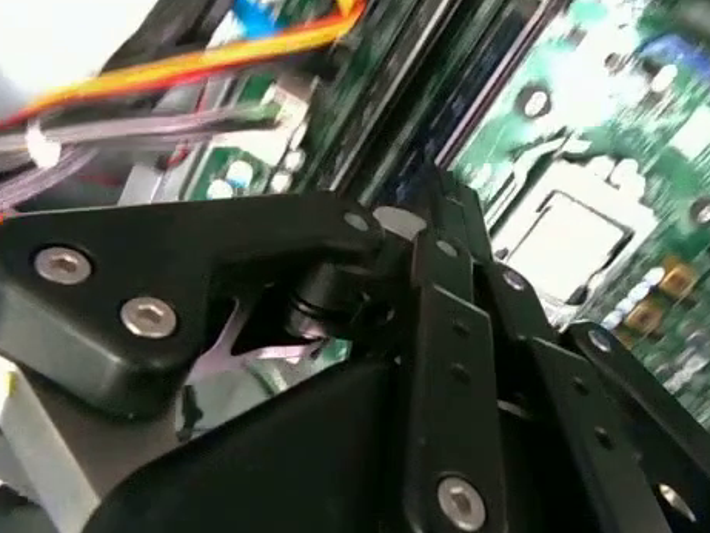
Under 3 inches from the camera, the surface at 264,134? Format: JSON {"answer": false}
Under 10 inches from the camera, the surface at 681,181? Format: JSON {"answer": true}
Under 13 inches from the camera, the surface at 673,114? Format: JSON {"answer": true}
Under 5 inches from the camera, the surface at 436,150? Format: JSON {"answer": false}
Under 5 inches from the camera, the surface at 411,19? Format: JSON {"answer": false}
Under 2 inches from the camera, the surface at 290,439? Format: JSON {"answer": false}
